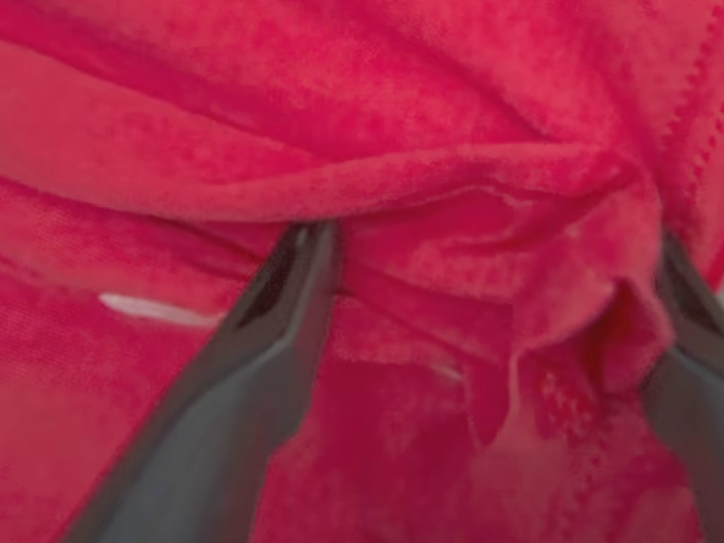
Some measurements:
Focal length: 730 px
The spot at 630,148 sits 0.090 m from the camera.
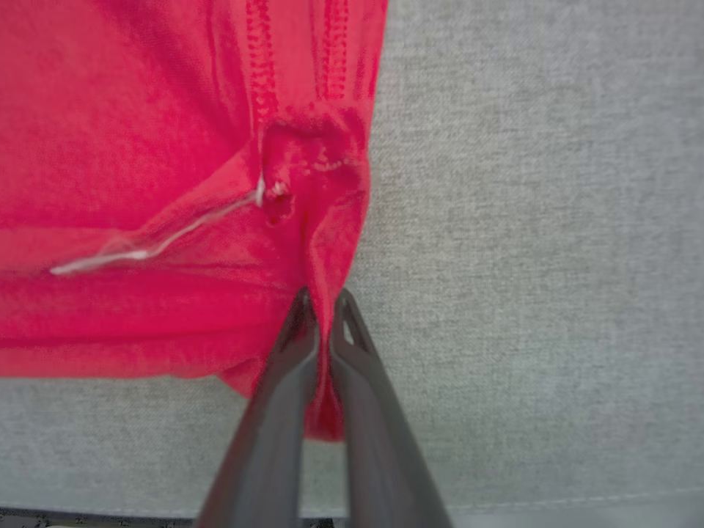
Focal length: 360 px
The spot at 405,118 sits 0.101 m from the camera.
